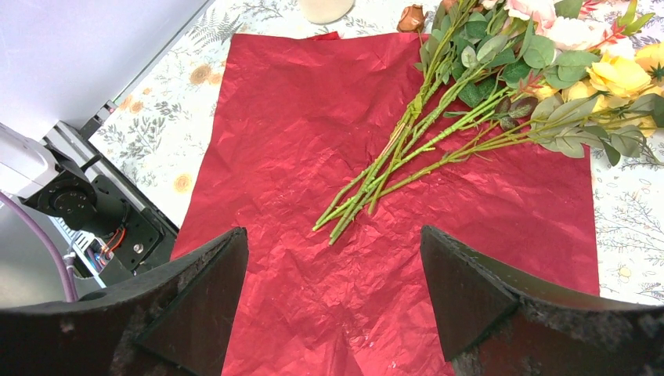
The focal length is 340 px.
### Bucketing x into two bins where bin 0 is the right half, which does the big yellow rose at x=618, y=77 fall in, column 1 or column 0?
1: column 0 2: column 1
1

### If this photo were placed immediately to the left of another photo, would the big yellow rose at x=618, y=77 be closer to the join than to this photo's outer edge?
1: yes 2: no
1

